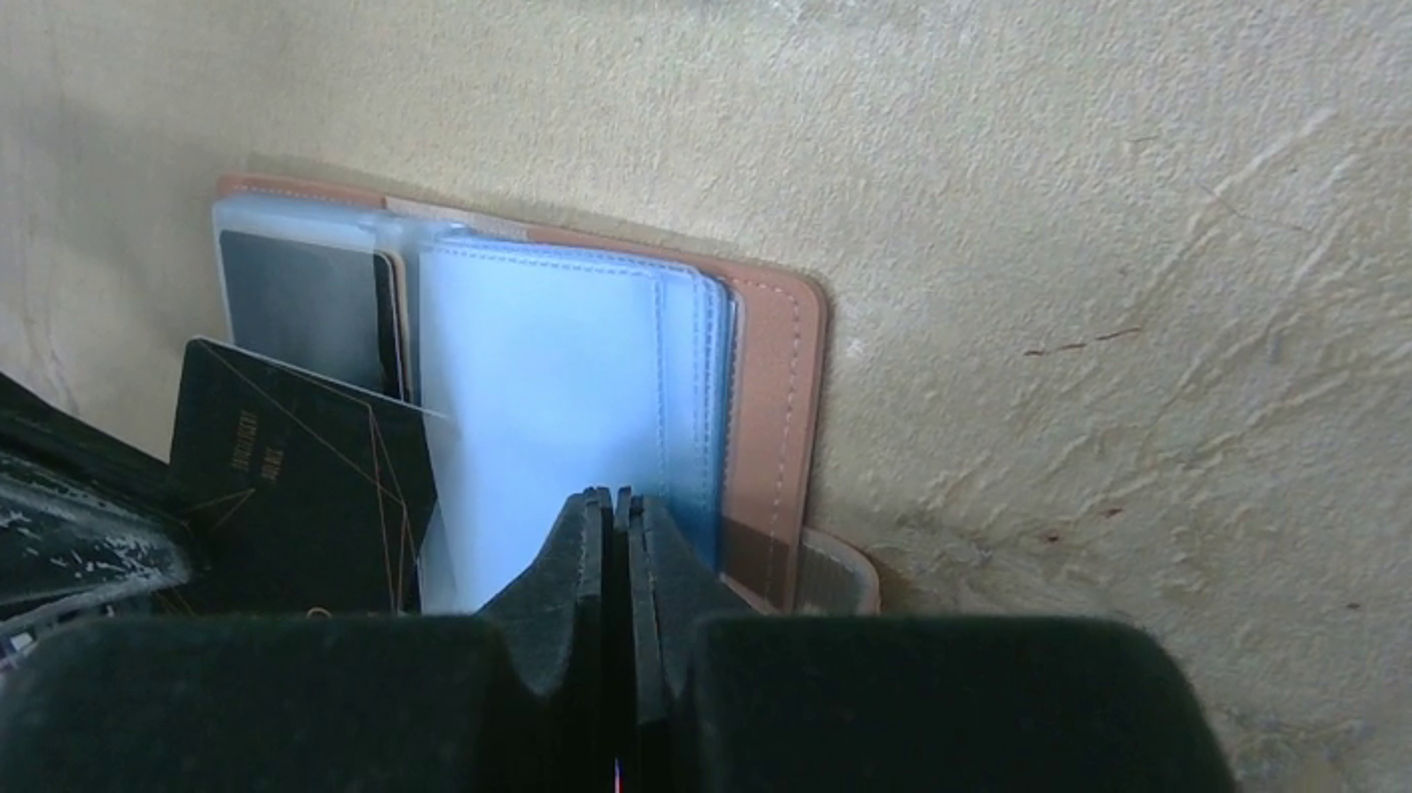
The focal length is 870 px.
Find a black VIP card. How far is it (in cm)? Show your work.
Position in the image: (300, 468)
Edge pixels: (171, 474), (433, 496)
Size in the image = sqrt((433 - 171)**2 + (496 - 474)**2) = 263 px
Physical size ~ 5.6 cm
Depth = focal length * physical size / size in the image = 870 * 5.6 / 263 = 18.5 cm
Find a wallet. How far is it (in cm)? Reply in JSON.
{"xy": [775, 294], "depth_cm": 13.4}
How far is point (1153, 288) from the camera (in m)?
0.103
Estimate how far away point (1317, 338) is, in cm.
9.5
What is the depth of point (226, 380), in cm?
18.2
